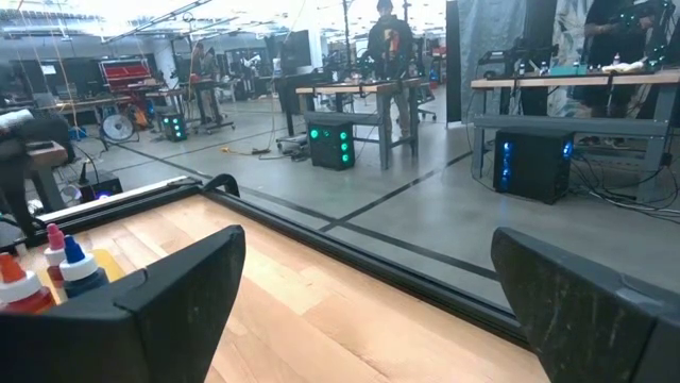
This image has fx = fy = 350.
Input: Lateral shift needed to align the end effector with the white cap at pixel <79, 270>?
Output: Left by 10.0 inches
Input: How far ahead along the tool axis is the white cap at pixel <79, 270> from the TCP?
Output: 6.9 inches
